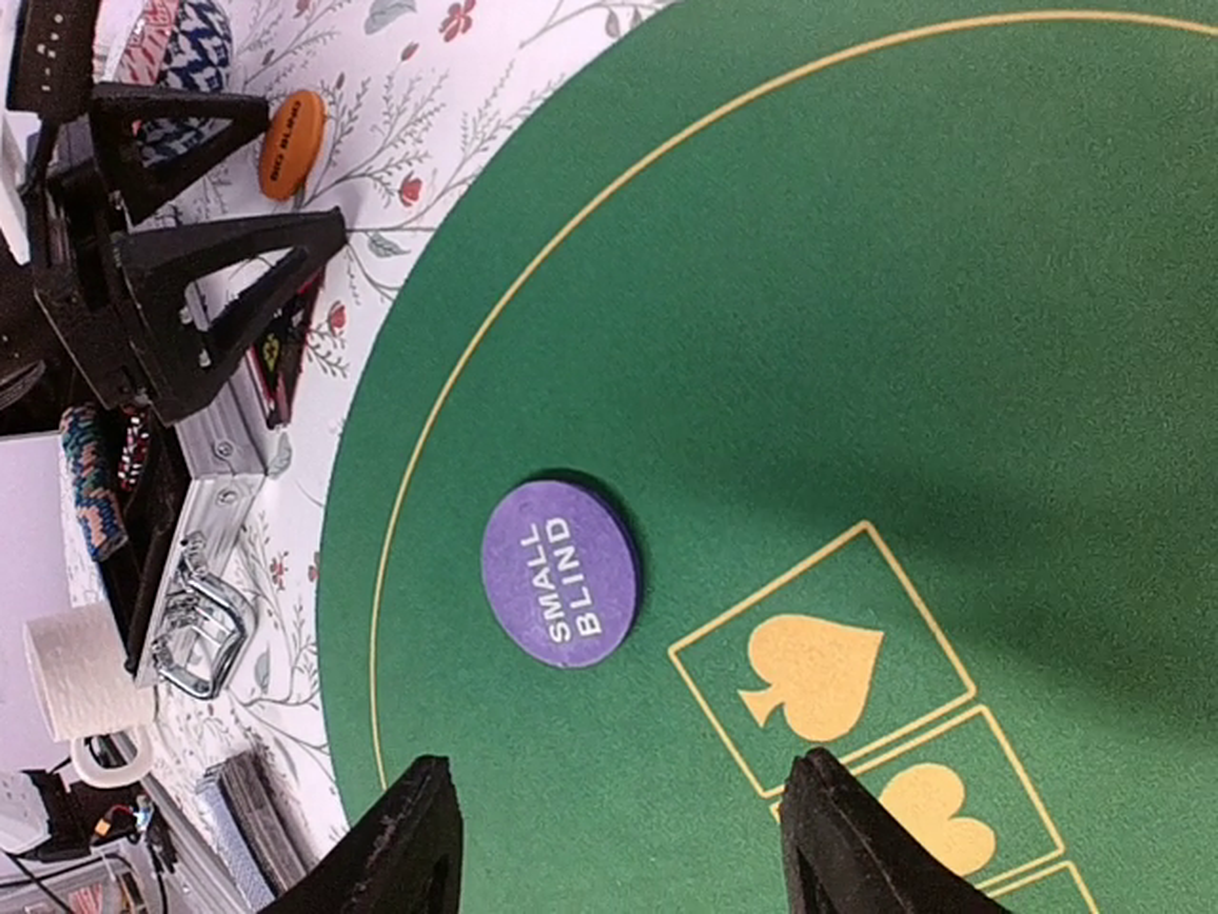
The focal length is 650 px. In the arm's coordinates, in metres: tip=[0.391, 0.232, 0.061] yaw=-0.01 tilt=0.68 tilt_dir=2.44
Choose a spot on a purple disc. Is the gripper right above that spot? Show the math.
Purple disc: at (560, 572)
Going straight down, the gripper lands at: (738, 683)
Error right in the picture ≈ -0.044 m
Error up in the picture ≈ 0.022 m
Picture right, in the arm's axes = (cos(yaw), sin(yaw)) = (cos(-0.01), sin(-0.01)) = (1.000, -0.010)
Picture up, in the arm's axes = (-sin(yaw), cos(yaw)) = (0.010, 1.000)
Move = error right × picture right + error up × picture up = -0.044 × (1.000, -0.010) + 0.022 × (0.010, 1.000) = (-0.044, 0.022) m
New position = tip + move = (0.391, 0.232) + (-0.044, 0.022) = (0.347, 0.254) m
Length of the move = √((-0.044)² + 0.022²) = 0.049 m
Lined up (within 0.02 m)? 0.049 ≥ 0.02, so no
